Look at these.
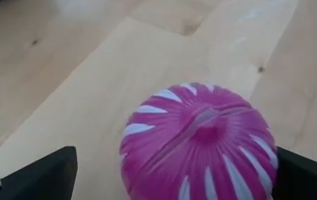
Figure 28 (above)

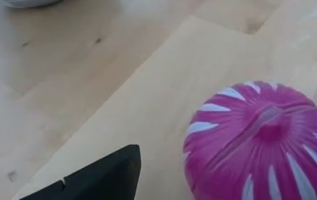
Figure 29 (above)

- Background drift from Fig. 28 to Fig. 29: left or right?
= right
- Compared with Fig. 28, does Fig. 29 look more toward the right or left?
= left
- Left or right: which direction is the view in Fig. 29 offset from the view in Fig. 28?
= left
